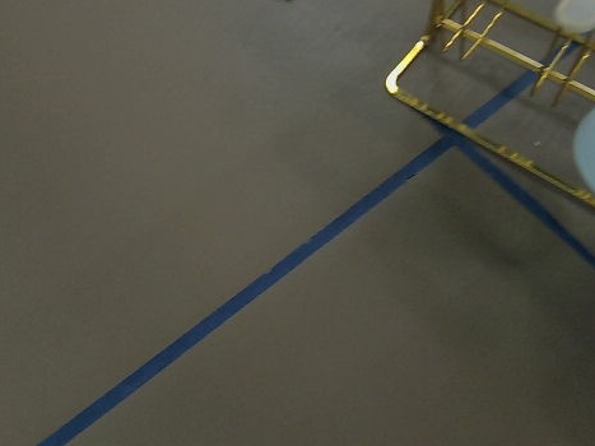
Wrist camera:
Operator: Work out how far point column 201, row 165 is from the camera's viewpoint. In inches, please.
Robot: Around 17.0 in
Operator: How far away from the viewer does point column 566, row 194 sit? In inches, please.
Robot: Around 16.2 in
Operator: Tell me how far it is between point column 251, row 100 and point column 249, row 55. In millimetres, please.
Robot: Around 46 mm
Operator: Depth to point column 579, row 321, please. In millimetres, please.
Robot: Around 373 mm
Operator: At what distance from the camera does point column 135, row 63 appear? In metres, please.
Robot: Around 0.478 m
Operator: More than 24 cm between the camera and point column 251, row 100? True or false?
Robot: True
